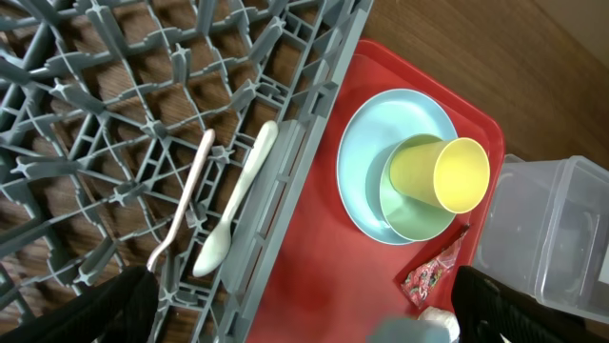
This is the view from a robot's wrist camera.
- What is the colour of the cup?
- The cup is yellow.
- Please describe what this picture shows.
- The picture shows a grey rack holding two slender utensils beside a red tray with a light blue plate, a green bowl, a yellow cup and a crumpled wrapper, with a clear plastic container to the right.
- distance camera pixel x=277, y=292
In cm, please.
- 33.5 cm.
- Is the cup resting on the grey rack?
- No, the cup is not resting on the rack.
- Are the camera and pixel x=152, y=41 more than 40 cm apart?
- No.
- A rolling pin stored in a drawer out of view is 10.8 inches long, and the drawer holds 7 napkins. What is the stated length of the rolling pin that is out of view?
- 10.8 inches
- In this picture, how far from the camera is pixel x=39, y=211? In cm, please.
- 24.8 cm.
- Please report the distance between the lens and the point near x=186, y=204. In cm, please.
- 26.4 cm.
